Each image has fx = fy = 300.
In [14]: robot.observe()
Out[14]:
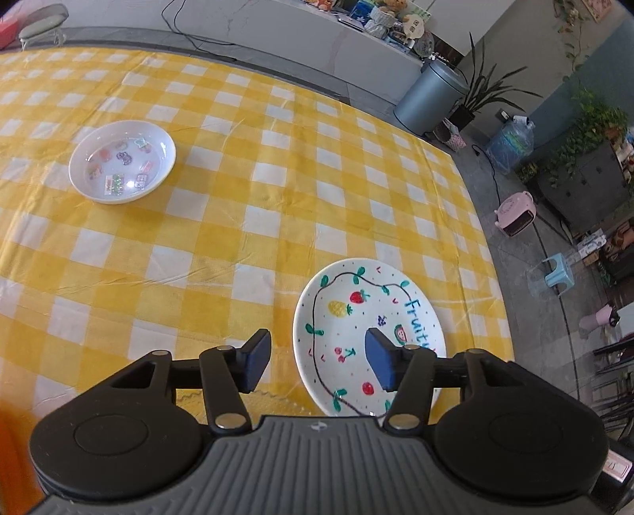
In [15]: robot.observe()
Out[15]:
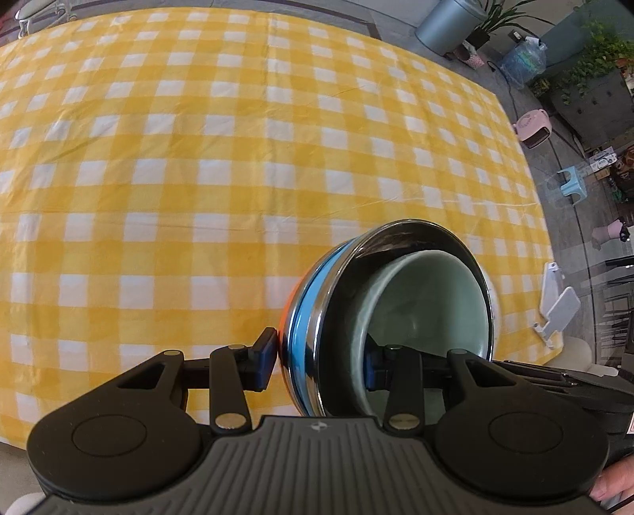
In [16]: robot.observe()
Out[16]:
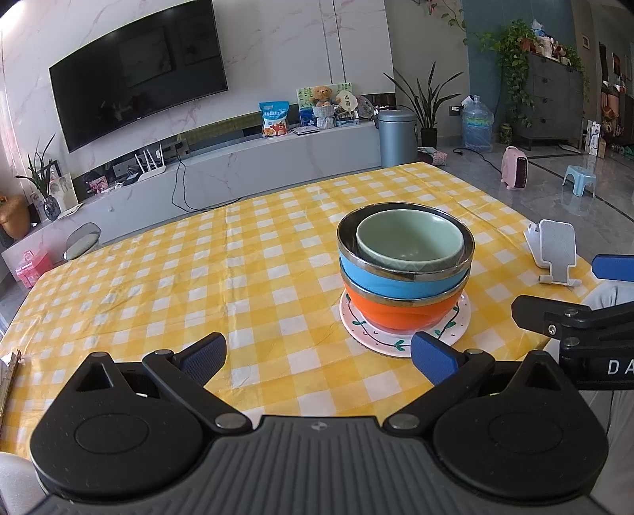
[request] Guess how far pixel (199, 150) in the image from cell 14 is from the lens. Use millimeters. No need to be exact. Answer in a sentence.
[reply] As far as I can tell, pixel (199, 150) in the image from cell 14 is 251 millimetres from the camera.
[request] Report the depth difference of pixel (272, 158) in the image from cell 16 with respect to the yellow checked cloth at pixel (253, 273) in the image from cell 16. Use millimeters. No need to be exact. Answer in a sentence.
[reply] Along the optical axis, pixel (272, 158) in the image from cell 16 is offset behind the yellow checked cloth at pixel (253, 273) in the image from cell 16 by 1318 millimetres.
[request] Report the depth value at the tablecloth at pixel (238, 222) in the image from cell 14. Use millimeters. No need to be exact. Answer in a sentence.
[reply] The tablecloth at pixel (238, 222) in the image from cell 14 appears at a camera distance of 236 millimetres.
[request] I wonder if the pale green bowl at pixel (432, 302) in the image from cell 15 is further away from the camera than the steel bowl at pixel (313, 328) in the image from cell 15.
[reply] yes
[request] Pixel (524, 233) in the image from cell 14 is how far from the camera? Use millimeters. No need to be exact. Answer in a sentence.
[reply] The depth of pixel (524, 233) in the image from cell 14 is 1597 millimetres.
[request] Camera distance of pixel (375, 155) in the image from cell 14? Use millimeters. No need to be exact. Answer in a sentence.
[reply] The range from the camera to pixel (375, 155) in the image from cell 14 is 373 millimetres.
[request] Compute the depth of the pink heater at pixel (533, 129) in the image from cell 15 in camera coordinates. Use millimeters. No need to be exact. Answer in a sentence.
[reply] The distance from the camera to the pink heater at pixel (533, 129) in the image from cell 15 is 1218 millimetres.
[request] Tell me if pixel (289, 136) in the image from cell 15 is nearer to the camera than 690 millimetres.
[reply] yes
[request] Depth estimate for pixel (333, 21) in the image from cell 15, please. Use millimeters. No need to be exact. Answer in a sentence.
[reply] The depth of pixel (333, 21) in the image from cell 15 is 1024 millimetres.
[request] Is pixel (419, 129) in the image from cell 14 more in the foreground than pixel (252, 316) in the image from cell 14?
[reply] no
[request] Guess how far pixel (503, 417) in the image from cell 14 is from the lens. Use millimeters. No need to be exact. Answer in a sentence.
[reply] Looking through the camera, pixel (503, 417) in the image from cell 14 is about 53 millimetres away.
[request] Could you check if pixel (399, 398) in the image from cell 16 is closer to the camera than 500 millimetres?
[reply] yes
